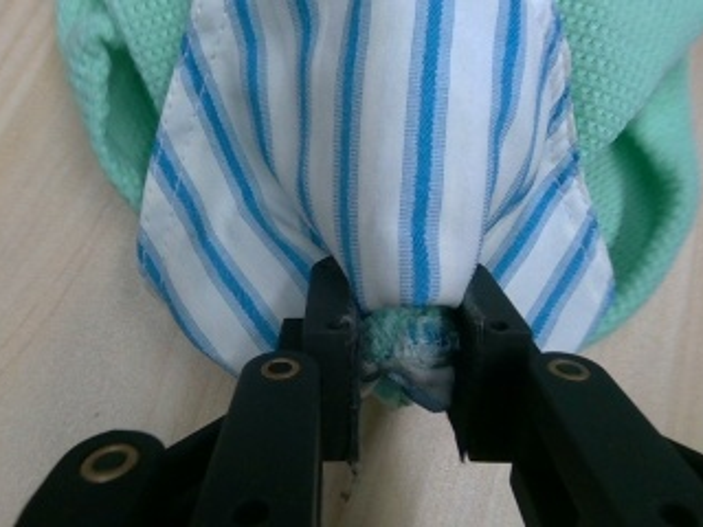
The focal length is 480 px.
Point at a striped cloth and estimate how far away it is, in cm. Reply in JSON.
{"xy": [367, 137], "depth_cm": 7.7}
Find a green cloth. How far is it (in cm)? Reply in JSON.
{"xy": [629, 36], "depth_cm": 10.5}
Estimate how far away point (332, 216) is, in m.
0.084
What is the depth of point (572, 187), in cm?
9.8
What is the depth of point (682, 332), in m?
0.129
